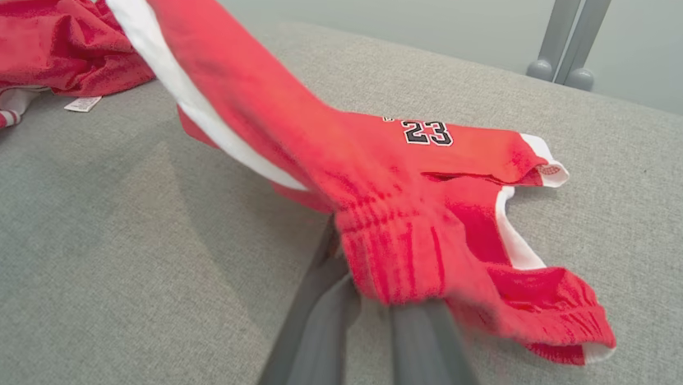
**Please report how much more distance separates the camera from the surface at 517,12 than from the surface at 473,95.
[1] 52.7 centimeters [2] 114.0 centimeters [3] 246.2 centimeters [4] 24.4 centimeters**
4

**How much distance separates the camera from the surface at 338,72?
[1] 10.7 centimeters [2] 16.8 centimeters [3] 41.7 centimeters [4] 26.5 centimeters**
3

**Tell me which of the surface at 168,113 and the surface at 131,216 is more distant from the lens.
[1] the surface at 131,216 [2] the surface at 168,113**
2

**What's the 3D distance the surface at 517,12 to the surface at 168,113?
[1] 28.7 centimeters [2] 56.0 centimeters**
2

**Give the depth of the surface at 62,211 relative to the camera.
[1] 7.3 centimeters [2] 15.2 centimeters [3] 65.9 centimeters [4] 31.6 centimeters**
4

